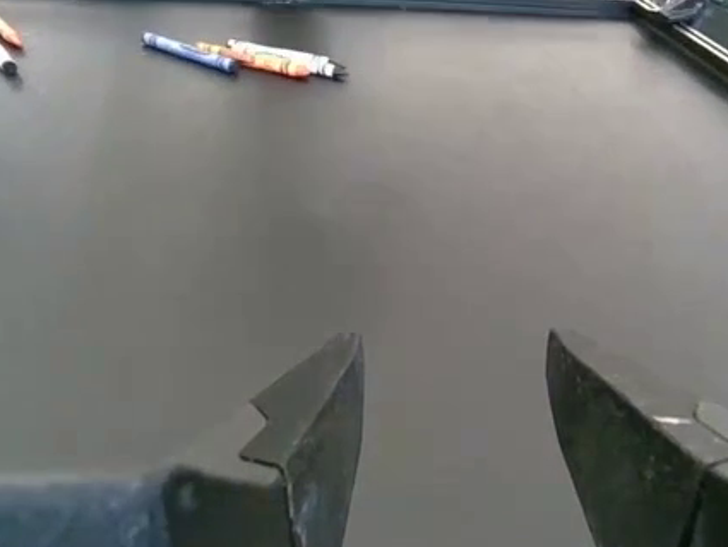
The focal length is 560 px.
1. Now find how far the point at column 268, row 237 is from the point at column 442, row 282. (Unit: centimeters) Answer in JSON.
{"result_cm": 8.7}
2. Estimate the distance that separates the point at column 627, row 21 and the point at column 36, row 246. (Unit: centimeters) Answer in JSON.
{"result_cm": 59.4}
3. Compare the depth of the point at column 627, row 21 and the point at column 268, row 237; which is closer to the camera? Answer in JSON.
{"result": "point at column 268, row 237"}
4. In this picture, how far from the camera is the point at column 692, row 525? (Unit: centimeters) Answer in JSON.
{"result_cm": 5.8}
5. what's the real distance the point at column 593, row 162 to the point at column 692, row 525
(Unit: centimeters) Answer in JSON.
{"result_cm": 32.9}
